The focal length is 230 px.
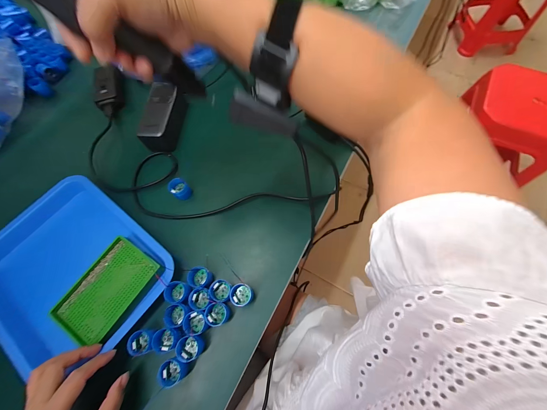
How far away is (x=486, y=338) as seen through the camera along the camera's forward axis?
0.331 ft

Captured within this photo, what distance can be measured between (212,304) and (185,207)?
0.186 m

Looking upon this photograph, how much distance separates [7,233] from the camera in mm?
376

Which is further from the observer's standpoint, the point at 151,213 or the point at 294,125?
the point at 151,213

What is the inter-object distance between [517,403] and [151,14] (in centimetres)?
30.3

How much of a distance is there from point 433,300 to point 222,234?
323mm

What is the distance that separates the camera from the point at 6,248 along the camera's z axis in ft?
1.252

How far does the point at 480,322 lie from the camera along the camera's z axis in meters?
0.105

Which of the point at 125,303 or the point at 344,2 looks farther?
the point at 344,2

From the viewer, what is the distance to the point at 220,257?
385 mm

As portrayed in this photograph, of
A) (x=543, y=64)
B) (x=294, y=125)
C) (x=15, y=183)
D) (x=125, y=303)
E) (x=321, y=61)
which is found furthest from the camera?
(x=543, y=64)

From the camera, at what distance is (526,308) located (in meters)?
0.102

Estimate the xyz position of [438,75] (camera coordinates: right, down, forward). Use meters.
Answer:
(1.151, -0.907, 1.644)

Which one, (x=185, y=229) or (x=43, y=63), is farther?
(x=43, y=63)

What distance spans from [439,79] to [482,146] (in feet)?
6.451

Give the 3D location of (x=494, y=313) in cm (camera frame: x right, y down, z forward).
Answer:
(9.8, 4.8, 10.4)

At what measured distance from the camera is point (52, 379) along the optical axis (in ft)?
0.843

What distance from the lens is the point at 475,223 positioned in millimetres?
119

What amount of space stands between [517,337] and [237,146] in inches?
17.55

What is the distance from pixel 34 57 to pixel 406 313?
90.1cm

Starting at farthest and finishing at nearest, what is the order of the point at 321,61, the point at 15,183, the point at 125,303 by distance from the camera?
the point at 15,183
the point at 125,303
the point at 321,61

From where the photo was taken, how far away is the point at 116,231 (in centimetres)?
56.7

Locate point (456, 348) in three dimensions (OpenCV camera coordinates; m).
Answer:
(0.082, 0.065, 0.106)
